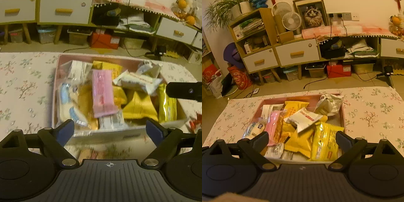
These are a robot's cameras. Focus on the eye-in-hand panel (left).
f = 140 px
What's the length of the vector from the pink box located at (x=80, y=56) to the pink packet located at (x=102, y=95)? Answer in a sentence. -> My estimate is 13.7 centimetres.
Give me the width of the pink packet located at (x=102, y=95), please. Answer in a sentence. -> I'd put it at 3.5 centimetres.
